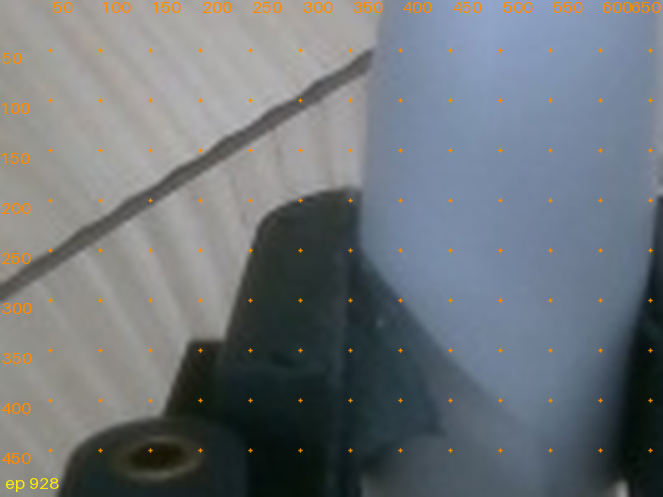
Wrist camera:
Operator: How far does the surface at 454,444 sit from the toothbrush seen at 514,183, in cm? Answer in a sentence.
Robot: Taking depth into account, the toothbrush seen at 514,183 and the surface at 454,444 are 2 cm apart.
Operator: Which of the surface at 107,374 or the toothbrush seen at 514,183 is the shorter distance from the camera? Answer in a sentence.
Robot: The surface at 107,374 and the toothbrush seen at 514,183 differ in depth, and the closer of them is the toothbrush seen at 514,183.
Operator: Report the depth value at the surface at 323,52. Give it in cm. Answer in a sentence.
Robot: From the lens, the surface at 323,52 is about 26 cm away.
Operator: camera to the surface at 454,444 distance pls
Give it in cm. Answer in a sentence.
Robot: From the lens, the surface at 454,444 is about 9 cm away.
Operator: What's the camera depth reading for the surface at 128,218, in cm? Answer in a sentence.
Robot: Looking through the camera, the surface at 128,218 is about 24 cm away.
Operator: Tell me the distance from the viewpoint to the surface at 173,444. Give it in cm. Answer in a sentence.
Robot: The range from the camera to the surface at 173,444 is 7 cm.
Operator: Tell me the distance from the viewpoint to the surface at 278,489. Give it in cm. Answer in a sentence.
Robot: The surface at 278,489 appears at a camera distance of 7 cm.
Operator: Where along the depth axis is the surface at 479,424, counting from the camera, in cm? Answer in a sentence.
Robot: From the look of it, the surface at 479,424 is 9 cm from the camera.
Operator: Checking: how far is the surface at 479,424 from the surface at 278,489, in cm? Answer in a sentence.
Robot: In the real scene, the surface at 479,424 and the surface at 278,489 are separated by 2 cm, point to point.
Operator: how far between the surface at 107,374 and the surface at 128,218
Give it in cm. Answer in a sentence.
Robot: Measured in 3D, the distance from the surface at 107,374 to the surface at 128,218 is 4 cm.
